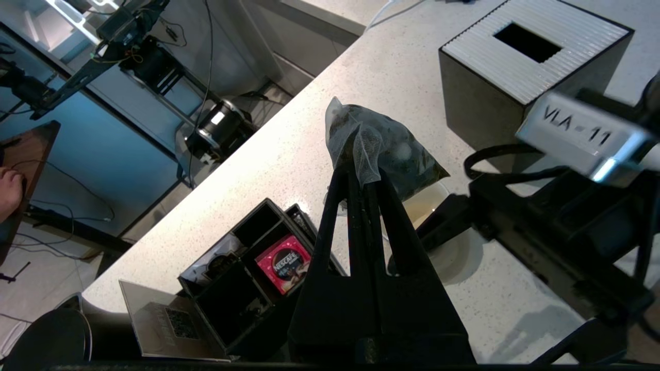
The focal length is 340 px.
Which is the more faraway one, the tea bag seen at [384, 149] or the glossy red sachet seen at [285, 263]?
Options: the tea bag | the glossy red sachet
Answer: the glossy red sachet
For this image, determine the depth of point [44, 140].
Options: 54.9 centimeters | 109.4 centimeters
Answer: 109.4 centimeters
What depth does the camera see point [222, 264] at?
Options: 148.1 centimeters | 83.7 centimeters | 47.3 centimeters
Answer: 47.3 centimeters
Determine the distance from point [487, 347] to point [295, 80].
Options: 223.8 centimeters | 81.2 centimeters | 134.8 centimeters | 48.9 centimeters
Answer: 134.8 centimeters
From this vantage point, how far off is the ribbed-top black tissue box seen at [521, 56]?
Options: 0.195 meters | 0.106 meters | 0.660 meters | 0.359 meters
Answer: 0.359 meters
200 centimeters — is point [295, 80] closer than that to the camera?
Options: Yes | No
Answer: Yes
